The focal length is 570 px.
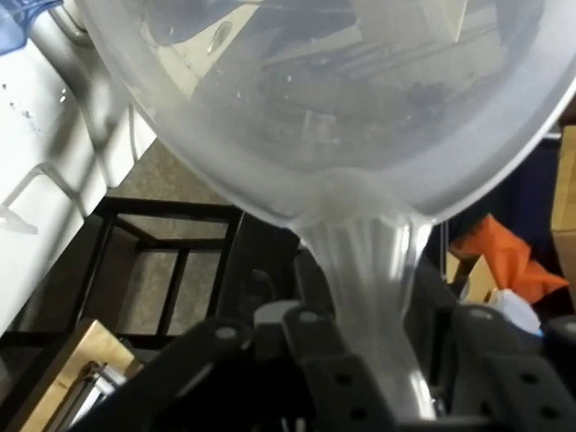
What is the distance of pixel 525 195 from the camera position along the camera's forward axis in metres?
1.898

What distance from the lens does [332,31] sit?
0.178 metres

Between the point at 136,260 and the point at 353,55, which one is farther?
the point at 136,260

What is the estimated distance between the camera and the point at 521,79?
0.559 ft

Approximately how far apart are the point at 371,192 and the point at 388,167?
0.040ft

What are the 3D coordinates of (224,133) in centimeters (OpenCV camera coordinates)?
(-2.0, -2.5, 17.5)

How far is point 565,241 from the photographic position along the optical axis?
170.5cm

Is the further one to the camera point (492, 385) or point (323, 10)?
point (323, 10)

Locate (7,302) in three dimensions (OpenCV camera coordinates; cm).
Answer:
(-30.9, 9.6, 61.3)

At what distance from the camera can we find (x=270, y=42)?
179 millimetres

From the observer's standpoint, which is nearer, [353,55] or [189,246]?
[353,55]

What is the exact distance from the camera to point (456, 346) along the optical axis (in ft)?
0.416

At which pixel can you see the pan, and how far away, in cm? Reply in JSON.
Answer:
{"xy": [343, 66], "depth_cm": 17.8}

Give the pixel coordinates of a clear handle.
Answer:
(361, 270)

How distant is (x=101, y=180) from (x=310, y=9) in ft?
1.986

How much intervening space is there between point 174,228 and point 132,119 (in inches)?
37.62

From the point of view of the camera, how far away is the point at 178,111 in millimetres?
173

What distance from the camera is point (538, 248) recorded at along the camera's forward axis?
178.5 cm

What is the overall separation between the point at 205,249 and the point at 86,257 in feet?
1.065
